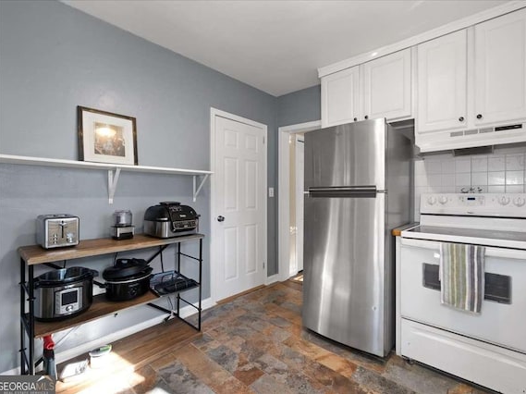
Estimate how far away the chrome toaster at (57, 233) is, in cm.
154.0
